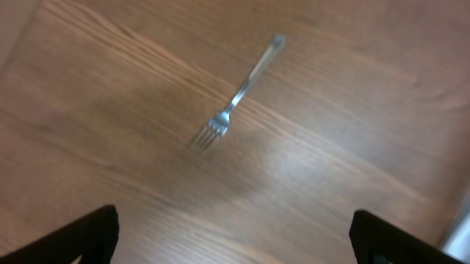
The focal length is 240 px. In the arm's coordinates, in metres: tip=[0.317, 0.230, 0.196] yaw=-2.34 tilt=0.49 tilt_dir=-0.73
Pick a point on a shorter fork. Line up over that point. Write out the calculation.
Shorter fork: pixel (213, 131)
Spot straight below the gripper: (238, 165)
Gap right in the picture ≈ -0.032 m
Gap up in the picture ≈ 0.042 m
Picture right, in the arm's axes = (cos(yaw), sin(yaw)) = (cos(-2.34), sin(-2.34)) = (-0.696, -0.718)
Picture up, in the arm's axes = (-sin(yaw), cos(yaw)) = (0.718, -0.696)
Move = gap right · picture right + gap up · picture up = -0.032 · (-0.696, -0.718) + 0.042 · (0.718, -0.696) = (0.052, -0.006) m
Target = tip + move = (0.317, 0.230) + (0.052, -0.006) = (0.369, 0.224) m
Distance to move = √(0.052² + (-0.006)²) = 0.052 m
Lined up before the move (within 0.02 m)? 0.052 ≥ 0.02, so no
